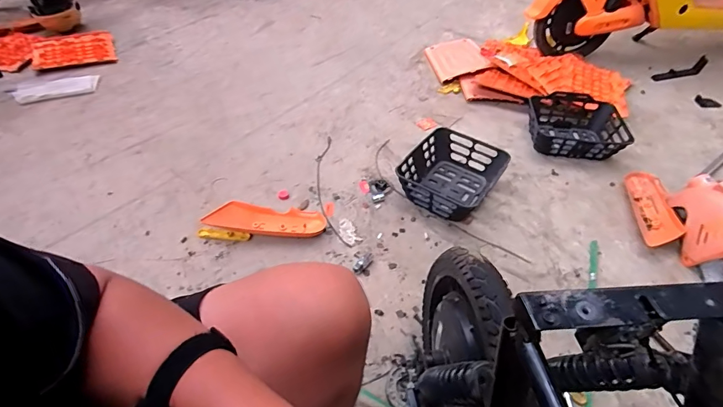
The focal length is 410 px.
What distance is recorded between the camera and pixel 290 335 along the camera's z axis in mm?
390

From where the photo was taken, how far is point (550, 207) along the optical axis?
4.613 ft

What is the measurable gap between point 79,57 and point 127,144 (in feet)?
2.65

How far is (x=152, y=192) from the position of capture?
138.3 cm

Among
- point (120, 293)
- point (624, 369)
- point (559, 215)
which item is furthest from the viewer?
point (559, 215)

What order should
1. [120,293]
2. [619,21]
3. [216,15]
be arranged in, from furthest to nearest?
[216,15]
[619,21]
[120,293]

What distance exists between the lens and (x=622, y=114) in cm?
173.0

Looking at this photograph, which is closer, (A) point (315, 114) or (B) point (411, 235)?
(B) point (411, 235)

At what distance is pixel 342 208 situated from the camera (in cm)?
134.6

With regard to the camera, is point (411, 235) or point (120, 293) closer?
point (120, 293)

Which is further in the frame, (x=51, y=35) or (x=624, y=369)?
(x=51, y=35)

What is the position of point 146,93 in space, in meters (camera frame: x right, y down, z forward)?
(-0.961, -0.492, 1.810)

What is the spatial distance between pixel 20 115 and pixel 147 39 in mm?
779

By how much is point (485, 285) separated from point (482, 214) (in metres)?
0.74

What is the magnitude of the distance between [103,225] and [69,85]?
94.6cm

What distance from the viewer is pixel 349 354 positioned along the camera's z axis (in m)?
0.41

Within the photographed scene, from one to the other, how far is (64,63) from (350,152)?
1.51 metres

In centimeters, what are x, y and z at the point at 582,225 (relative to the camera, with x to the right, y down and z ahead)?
(73.4, 7.2, 134.4)

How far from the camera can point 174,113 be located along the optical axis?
1.70 meters

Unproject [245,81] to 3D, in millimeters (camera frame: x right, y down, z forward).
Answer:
(-558, -590, 1954)

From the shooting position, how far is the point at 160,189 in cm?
139.0

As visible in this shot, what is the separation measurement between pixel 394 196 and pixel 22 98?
165.3 centimetres

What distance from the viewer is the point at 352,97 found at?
74.16 inches
